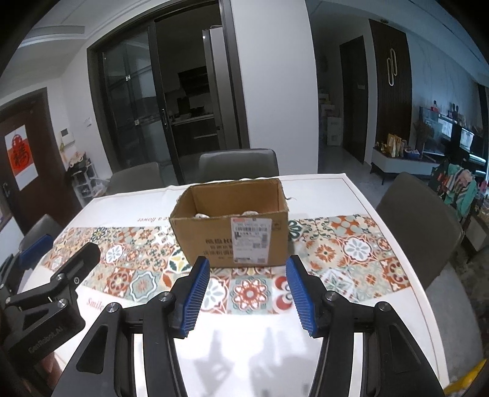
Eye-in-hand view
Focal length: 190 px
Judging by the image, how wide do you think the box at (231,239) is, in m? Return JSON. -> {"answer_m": 0.227}
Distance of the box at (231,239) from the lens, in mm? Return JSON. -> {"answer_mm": 367}
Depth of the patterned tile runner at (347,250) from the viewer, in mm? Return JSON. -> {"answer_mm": 418}
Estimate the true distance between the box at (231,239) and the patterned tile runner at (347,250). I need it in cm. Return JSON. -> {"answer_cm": 28.8}
